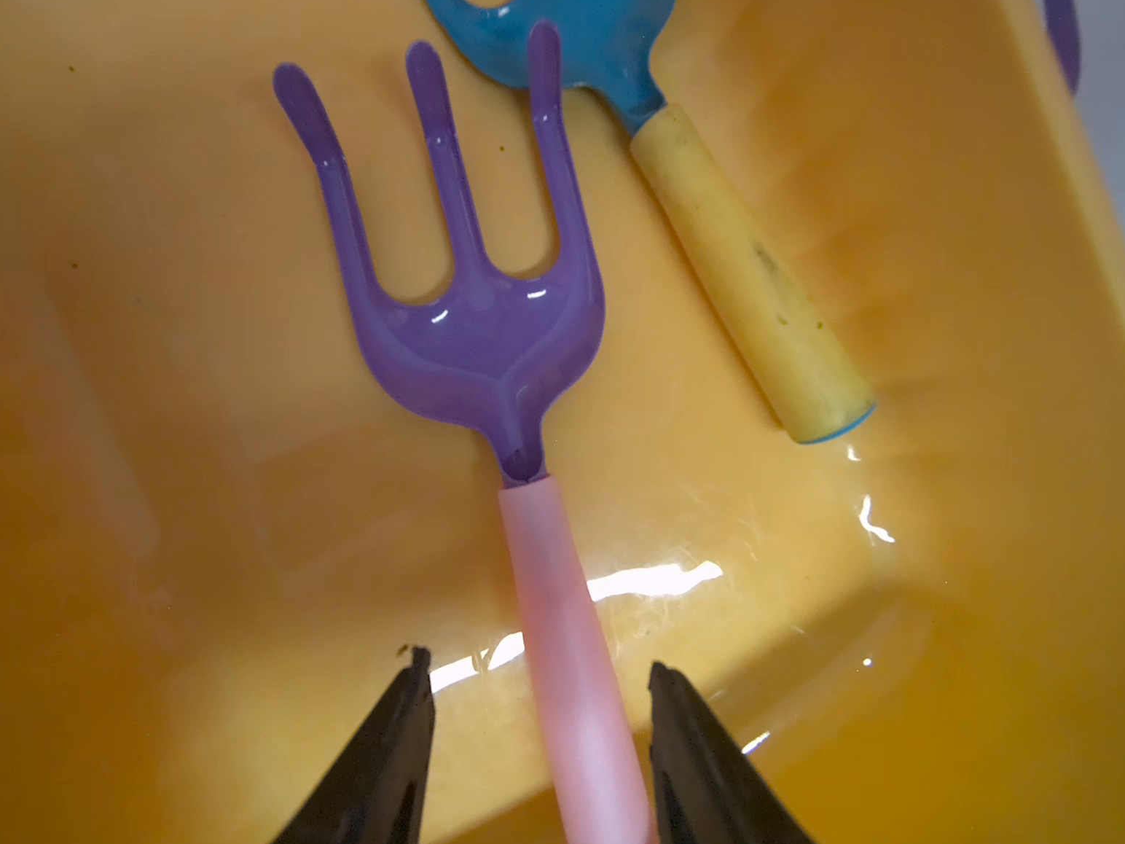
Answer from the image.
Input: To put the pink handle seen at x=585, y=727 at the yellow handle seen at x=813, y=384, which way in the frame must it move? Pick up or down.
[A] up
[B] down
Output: A
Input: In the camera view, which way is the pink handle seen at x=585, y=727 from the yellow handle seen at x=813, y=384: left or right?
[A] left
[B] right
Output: A
